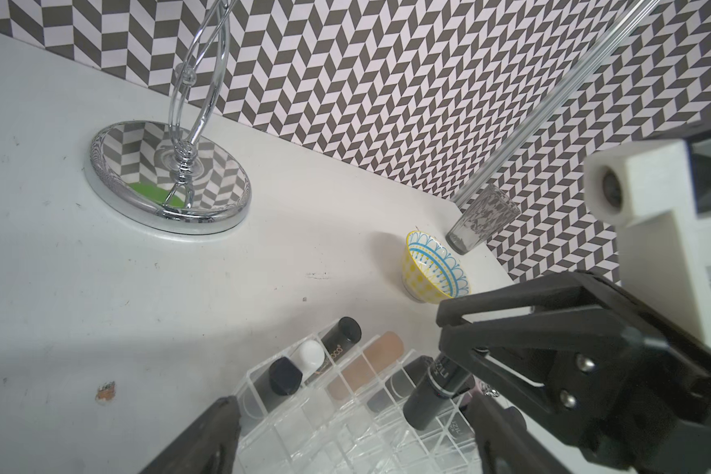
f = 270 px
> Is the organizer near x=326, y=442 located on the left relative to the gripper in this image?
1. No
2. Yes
2
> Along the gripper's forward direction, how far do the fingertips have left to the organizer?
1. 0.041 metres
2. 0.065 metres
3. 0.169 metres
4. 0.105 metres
2
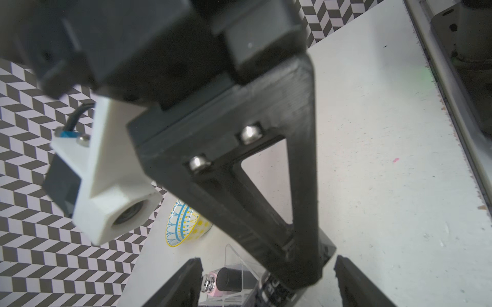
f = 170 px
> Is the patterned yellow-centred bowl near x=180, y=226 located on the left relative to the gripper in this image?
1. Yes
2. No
1
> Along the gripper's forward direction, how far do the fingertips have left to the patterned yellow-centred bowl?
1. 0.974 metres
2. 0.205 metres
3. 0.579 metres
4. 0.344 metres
2
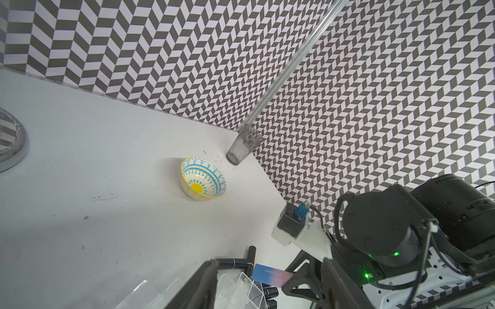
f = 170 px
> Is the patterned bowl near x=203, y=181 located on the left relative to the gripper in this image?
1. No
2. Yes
2
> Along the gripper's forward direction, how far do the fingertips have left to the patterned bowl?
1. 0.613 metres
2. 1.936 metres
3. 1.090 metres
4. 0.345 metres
4
